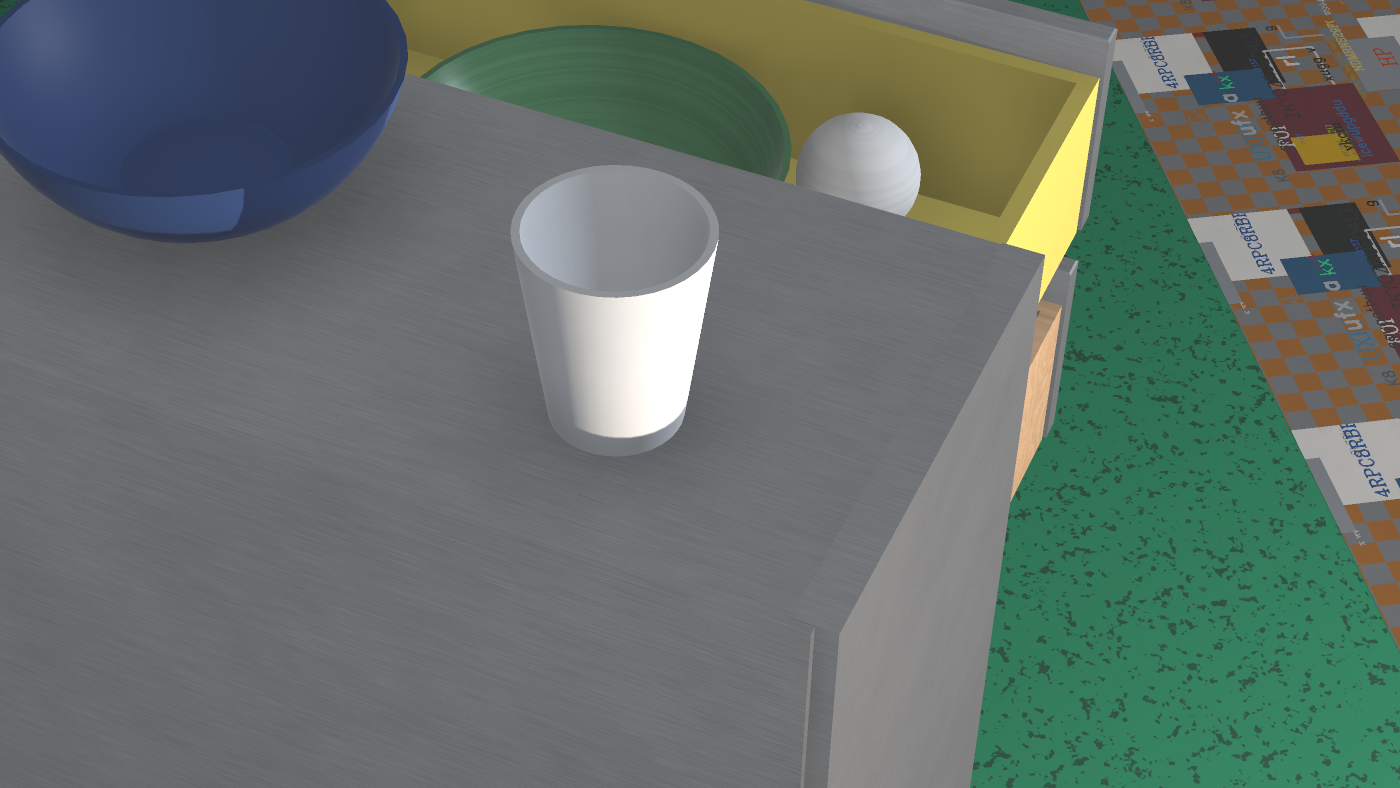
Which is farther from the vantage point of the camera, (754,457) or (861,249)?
(861,249)

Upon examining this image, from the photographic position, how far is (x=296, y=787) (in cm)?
102.1

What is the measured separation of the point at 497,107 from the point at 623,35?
0.18 meters

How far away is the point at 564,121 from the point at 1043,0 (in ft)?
3.50

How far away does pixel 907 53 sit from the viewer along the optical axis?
1.15 metres

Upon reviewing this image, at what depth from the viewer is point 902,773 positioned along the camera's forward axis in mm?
1012

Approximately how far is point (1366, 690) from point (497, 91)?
660 millimetres

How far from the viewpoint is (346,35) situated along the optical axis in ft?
3.31

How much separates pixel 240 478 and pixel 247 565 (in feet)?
0.15

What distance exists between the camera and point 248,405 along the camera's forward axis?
90.2 centimetres

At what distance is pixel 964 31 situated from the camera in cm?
113.5

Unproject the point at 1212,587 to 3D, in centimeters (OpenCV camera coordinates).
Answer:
(31.4, 11.9, 156.0)

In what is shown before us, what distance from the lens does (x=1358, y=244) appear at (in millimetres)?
3153

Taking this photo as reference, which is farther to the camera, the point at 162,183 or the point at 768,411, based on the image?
the point at 162,183

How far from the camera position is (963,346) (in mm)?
930

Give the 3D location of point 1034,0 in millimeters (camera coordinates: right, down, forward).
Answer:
(265, -312, 2020)

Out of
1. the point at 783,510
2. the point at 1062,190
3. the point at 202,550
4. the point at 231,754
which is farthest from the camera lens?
the point at 1062,190

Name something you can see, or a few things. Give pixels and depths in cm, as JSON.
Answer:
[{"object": "cup", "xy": [609, 338], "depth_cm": 83.8}, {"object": "bowl", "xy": [195, 107], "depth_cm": 102.1}]
